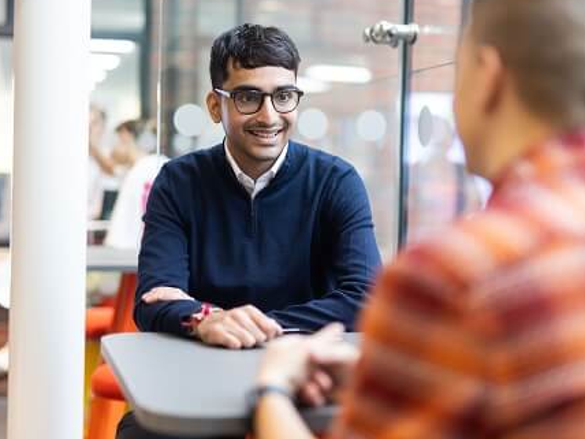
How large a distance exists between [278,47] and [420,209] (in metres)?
1.02

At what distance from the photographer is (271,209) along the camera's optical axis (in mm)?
2065

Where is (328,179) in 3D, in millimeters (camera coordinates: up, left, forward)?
(79, -73, 2108)

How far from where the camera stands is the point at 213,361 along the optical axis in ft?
4.82

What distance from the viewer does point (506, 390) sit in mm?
808

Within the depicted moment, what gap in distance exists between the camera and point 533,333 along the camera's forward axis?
81 centimetres

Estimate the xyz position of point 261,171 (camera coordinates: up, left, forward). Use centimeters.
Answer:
(10, 6, 210)

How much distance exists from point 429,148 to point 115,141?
9.37 feet

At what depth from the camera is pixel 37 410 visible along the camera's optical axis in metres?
2.50

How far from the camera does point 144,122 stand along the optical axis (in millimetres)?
5500

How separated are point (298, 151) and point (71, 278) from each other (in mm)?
699

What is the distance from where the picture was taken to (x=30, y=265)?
2.50 m

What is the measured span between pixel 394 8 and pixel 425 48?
1.10ft

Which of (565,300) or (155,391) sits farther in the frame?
(155,391)

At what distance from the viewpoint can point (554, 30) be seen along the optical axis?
0.89 meters

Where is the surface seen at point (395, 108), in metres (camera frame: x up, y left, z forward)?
(0.33, -0.31, 3.12)

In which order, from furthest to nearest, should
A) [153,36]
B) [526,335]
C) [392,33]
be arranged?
[153,36]
[392,33]
[526,335]

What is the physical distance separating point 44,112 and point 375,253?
3.00ft

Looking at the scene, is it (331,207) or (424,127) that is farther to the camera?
(424,127)

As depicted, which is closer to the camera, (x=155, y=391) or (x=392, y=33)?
(x=155, y=391)

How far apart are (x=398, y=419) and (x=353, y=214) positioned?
3.96ft

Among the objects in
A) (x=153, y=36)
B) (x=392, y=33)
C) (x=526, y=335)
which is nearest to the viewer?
(x=526, y=335)

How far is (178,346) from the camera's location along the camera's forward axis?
5.29 feet
